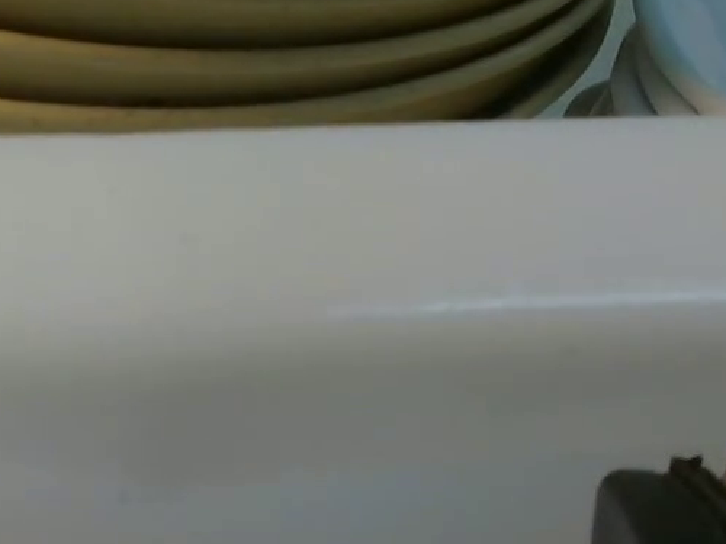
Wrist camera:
more distant: the point at x=190, y=99 or the point at x=617, y=79:
the point at x=617, y=79
the point at x=424, y=90 depth estimate:
0.211 meters
direct distance the point at x=424, y=90–the point at x=568, y=81:
0.034 meters
the point at x=568, y=81 vs the point at x=237, y=51 nearer:
the point at x=237, y=51
the point at x=267, y=119 z distance from camera:
0.203 meters
the point at x=323, y=70 observed depth:
0.200 meters
